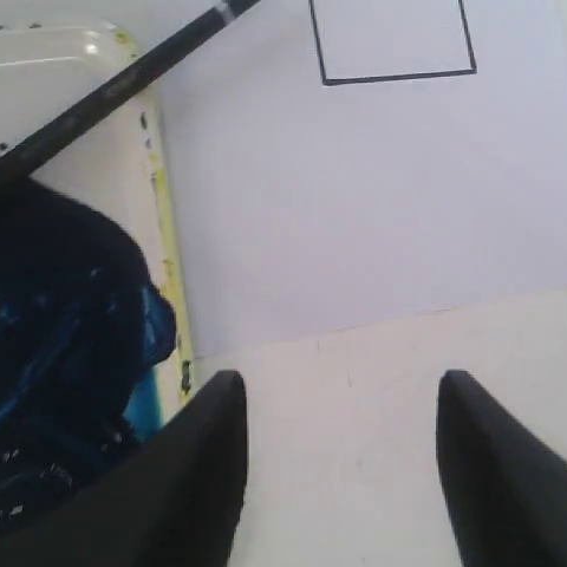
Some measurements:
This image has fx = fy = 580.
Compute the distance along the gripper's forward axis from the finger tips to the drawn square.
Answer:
about 223 mm
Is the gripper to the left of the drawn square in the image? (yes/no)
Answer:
yes
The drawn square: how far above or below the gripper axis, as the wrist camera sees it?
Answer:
71 mm up
